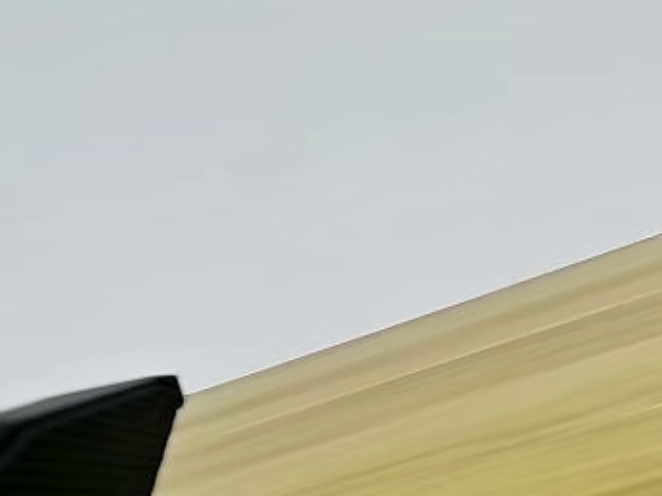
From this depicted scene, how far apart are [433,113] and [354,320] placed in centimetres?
22.8

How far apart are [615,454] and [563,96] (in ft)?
1.302

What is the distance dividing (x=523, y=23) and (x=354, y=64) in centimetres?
16.6

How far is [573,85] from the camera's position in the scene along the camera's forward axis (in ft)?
1.958

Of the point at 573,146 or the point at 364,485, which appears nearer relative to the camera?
the point at 364,485

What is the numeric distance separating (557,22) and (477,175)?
0.515 feet

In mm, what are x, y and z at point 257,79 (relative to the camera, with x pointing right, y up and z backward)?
(-68, 158, -620)

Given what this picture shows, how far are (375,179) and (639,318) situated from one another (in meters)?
0.295

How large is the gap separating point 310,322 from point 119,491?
57.4 centimetres

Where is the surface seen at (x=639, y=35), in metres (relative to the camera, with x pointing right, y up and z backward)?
(0.303, 0.205, -0.585)

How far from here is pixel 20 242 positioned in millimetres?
662

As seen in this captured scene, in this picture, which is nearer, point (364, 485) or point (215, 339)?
point (364, 485)

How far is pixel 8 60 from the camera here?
2.105ft

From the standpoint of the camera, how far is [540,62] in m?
0.596

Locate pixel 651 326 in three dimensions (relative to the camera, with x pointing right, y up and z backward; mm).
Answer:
(283, -66, -480)

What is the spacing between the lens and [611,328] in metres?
0.512

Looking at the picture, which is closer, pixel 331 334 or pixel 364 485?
pixel 364 485

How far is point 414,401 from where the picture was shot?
525mm

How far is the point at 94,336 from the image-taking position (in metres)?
0.669

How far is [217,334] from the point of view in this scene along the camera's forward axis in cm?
66.0

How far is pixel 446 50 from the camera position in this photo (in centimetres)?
60.1
